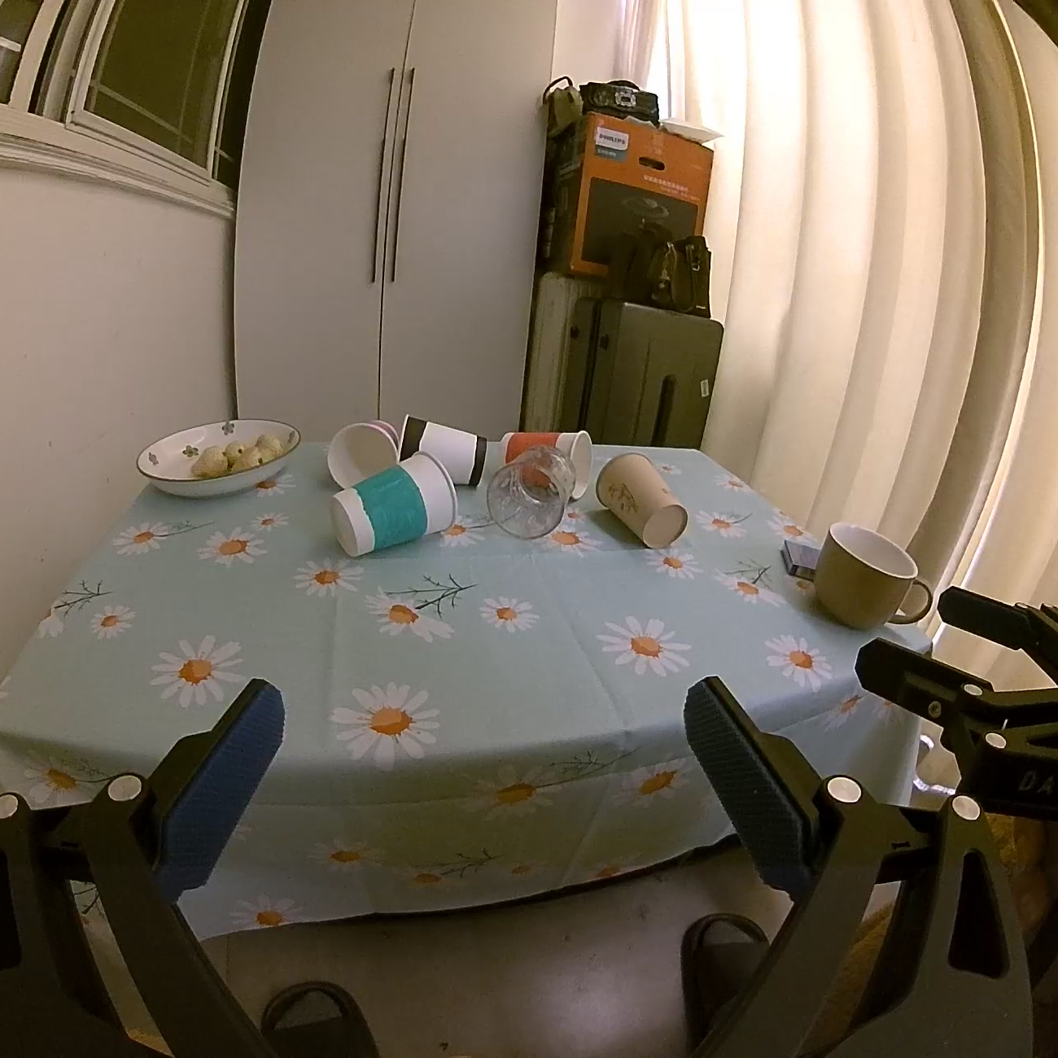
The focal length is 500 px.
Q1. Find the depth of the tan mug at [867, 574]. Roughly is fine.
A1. 331 millimeters

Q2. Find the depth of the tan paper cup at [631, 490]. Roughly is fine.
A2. 467 millimeters

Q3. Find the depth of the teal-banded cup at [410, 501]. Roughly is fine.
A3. 400 millimeters

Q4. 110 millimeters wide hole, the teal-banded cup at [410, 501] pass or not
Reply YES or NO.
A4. YES

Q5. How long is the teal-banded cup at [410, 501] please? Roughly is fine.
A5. 106 millimeters

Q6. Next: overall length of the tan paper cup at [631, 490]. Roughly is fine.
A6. 102 millimeters

